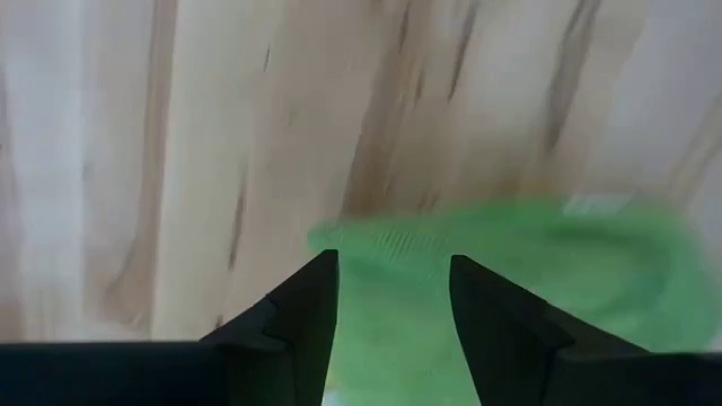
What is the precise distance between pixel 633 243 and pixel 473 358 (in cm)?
10.0

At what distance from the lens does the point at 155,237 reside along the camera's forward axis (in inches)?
7.27

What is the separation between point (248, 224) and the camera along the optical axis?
0.575 ft

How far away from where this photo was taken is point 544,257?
0.149 metres

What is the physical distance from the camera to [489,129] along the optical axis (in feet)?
0.485

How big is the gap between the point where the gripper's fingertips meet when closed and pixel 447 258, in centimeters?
5.1

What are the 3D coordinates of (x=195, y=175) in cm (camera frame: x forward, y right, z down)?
(17.2, -7.8, -1.4)

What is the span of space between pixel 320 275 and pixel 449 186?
0.089 m

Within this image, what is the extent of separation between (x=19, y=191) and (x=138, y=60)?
0.101 m

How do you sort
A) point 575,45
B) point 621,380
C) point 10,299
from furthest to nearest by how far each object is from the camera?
1. point 10,299
2. point 575,45
3. point 621,380

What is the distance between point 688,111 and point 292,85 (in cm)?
15.4

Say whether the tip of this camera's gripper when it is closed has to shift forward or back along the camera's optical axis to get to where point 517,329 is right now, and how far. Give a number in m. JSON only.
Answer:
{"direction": "back", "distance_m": 0.040}

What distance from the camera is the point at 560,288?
0.150 metres

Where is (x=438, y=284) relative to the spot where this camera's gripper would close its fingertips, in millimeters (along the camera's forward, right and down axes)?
(48, 22, 16)

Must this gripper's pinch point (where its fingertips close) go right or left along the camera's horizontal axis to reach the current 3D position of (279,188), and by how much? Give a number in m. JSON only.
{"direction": "left", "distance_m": 0.048}

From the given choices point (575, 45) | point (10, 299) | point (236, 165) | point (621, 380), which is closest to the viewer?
point (621, 380)

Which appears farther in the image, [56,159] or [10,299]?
[10,299]

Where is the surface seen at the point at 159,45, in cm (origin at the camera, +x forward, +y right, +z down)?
(15.6, -8.7, -6.9)

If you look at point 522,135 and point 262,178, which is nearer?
point 522,135

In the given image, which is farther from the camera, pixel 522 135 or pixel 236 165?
pixel 236 165

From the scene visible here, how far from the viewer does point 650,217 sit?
143mm

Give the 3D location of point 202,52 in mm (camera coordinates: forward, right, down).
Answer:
(154, -68, -65)

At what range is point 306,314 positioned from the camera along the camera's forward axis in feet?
0.219

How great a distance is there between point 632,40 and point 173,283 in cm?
23.1

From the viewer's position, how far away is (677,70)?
13.3 centimetres

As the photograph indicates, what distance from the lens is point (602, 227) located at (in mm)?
143
